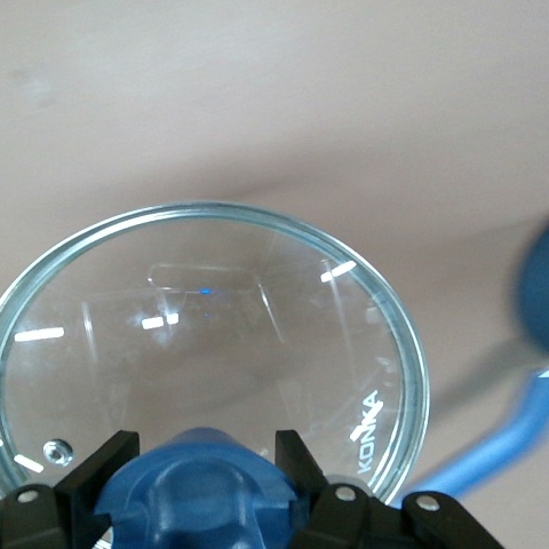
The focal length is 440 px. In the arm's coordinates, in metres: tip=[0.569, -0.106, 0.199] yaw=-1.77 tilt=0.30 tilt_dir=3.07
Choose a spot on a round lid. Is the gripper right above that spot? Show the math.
Round lid: pixel (198, 356)
Going straight down, the gripper lands at: (209, 309)
Error right in the picture ≈ -0.008 m
Error up in the picture ≈ -0.035 m
Picture right, in the arm's axes = (cos(yaw), sin(yaw)) = (cos(-1.77), sin(-1.77)) = (-0.198, -0.980)
Picture up, in the arm's axes = (-sin(yaw), cos(yaw)) = (0.980, -0.198)
Move = error right × picture right + error up × picture up = -0.008 × (-0.198, -0.980) + (-0.035) × (0.980, -0.198) = (-0.033, 0.015) m
Target = tip + move = (0.569, -0.106) + (-0.033, 0.015) = (0.536, -0.091) m
Distance to move = √((-0.033)² + 0.015²) = 0.036 m
Lined up (within 0.02 m)? 0.036 ≥ 0.02, so no
